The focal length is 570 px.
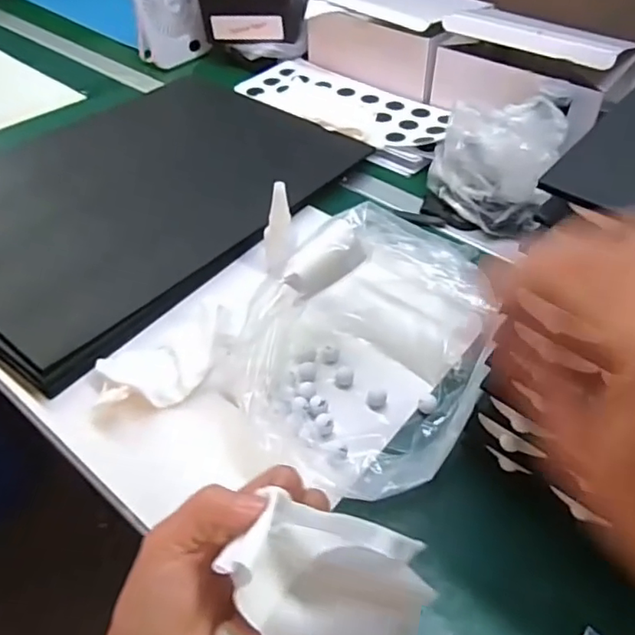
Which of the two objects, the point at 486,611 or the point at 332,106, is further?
the point at 332,106

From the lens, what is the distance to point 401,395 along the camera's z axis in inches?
20.29

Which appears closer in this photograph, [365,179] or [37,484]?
[365,179]

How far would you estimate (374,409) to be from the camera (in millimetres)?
501

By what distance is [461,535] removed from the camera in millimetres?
426

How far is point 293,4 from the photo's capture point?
92.2 cm

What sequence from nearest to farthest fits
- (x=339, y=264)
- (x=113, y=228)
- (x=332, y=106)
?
1. (x=339, y=264)
2. (x=113, y=228)
3. (x=332, y=106)

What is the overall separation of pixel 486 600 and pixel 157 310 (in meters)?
0.393

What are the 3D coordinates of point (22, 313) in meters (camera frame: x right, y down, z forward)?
(-0.293, -0.005, 0.584)

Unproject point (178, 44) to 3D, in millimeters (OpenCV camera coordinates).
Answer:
(-246, -488, 996)

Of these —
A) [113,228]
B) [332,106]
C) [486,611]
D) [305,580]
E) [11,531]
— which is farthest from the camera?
[11,531]

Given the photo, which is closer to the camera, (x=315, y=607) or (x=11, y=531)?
(x=315, y=607)

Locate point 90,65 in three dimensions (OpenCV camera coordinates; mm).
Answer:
(-398, -444, 992)

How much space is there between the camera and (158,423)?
0.499m

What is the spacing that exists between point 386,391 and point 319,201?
1.000 feet

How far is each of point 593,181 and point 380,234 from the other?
0.253 meters

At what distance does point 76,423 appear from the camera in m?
0.500

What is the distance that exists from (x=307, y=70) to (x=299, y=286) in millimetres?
626

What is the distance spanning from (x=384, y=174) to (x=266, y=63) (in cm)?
39.0

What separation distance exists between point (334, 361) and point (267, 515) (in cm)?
27.5

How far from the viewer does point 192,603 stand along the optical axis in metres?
0.279

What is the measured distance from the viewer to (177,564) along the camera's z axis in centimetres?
27.5

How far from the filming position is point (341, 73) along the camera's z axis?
0.972 meters
